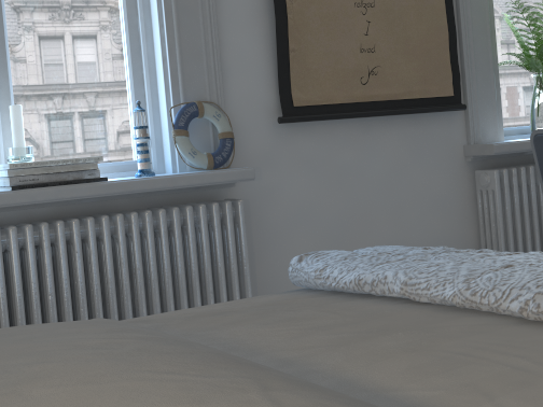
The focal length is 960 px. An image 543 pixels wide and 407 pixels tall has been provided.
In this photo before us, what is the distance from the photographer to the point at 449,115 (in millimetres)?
3585

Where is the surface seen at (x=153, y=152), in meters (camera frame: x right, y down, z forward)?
(-0.38, -0.17, 3.17)

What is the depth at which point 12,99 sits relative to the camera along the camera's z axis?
9.86 ft

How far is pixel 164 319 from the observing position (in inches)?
64.3

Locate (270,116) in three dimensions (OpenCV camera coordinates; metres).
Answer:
(0.00, -0.30, 3.26)

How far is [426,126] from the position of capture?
3539mm

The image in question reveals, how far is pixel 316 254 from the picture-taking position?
1.83m

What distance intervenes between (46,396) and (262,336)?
52cm

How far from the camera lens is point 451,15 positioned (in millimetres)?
3540

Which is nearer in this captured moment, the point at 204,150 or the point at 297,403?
the point at 297,403

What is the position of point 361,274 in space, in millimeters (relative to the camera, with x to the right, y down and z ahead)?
(149, 117, 1578)

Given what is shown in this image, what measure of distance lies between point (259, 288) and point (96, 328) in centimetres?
201

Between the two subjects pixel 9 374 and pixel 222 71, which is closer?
pixel 9 374

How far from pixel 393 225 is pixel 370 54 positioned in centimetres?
63

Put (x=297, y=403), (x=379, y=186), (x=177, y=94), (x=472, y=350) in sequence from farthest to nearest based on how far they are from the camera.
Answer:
1. (x=379, y=186)
2. (x=177, y=94)
3. (x=472, y=350)
4. (x=297, y=403)

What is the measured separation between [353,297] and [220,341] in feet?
1.03

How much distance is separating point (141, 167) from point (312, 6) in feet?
2.74

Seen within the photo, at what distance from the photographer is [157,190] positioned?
291 centimetres

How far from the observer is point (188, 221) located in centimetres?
299

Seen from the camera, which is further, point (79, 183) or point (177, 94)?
point (177, 94)

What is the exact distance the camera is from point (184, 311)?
171 cm

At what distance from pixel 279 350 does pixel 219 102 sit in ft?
6.53

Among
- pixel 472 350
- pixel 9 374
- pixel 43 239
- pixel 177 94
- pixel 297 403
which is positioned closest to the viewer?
pixel 297 403
